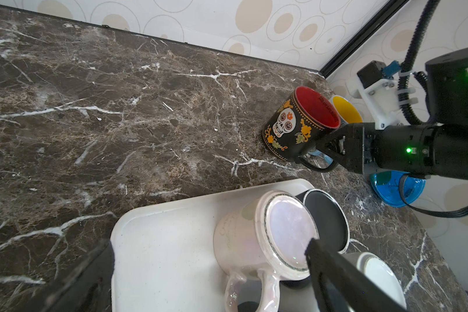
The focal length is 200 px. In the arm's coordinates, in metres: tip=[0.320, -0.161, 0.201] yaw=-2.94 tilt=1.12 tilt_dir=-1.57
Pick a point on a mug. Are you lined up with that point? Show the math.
Mug: at (306, 117)
Where the gripper would land if it went straight down: (151, 276)
Gap right in the picture ~ 0.214 m
Gap up in the picture ~ 0.214 m
Picture right, in the arm's axes = (cos(yaw), sin(yaw)) = (cos(-2.94), sin(-2.94)) = (-0.980, -0.200)
Picture up, in the arm's axes = (-sin(yaw), cos(yaw)) = (0.200, -0.980)
Move = gap right * picture right + gap up * picture up = 0.214 * (-0.980, -0.200) + 0.214 * (0.200, -0.980) = (-0.167, -0.253) m
Target = tip + move = (0.320, -0.161) + (-0.167, -0.253) = (0.153, -0.414) m
Distance to move = sqrt((-0.167)**2 + (-0.253)**2) = 0.303 m
Lined up (within 0.02 m)? 0.303 >= 0.02, so no
